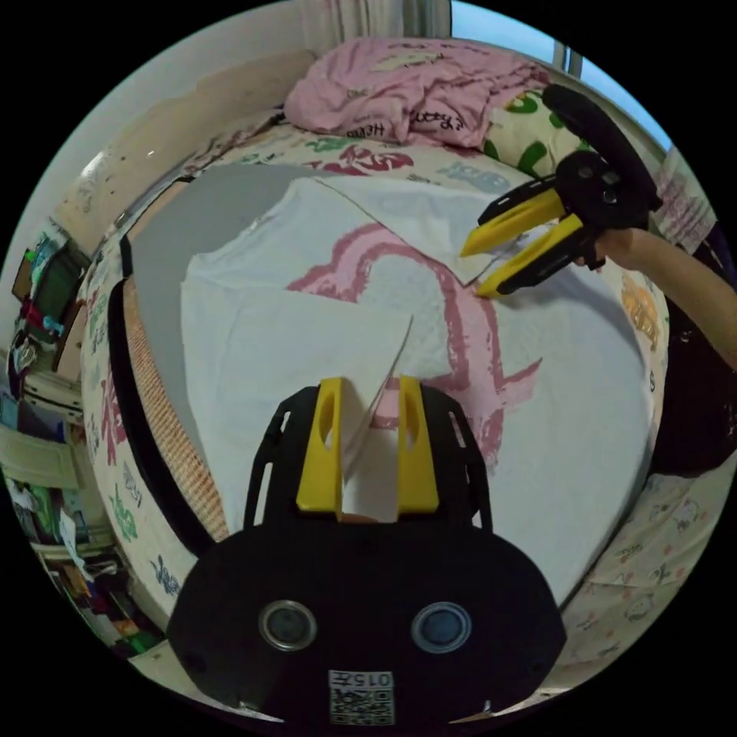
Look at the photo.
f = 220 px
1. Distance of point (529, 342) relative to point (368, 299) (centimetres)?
About 21.4 centimetres.
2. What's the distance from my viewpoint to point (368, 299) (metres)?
About 0.263 metres.
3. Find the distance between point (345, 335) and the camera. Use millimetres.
About 253 millimetres.
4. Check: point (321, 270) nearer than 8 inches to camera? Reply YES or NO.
NO.
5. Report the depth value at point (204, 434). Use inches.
About 9.3 inches.
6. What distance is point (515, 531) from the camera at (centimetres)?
About 17.6 centimetres.
